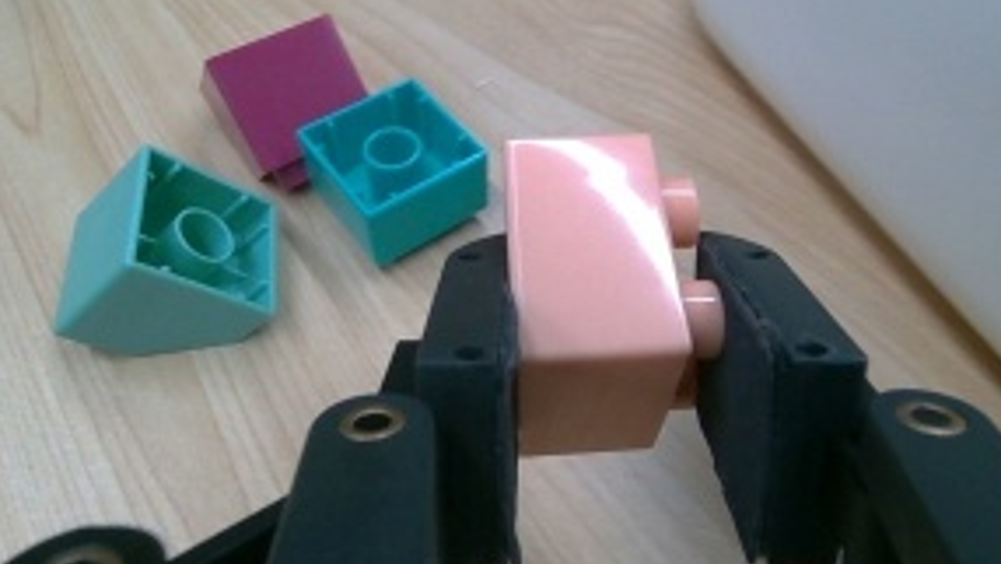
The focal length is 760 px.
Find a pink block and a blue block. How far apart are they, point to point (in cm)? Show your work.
Pink block: at (285, 78), depth: about 17.8 cm
Blue block: at (173, 264), depth: about 15.3 cm
Gap across the image: about 4.5 cm
Depth gap = 17.8 - 15.3 = 2.5 cm
Distance = sqrt(gap across the image^2 + depth gap^2) = sqrt(4.5^2 + 2.5^2) = 5.1 cm
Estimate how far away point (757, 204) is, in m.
0.195
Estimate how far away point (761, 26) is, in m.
0.195
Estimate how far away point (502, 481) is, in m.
0.075
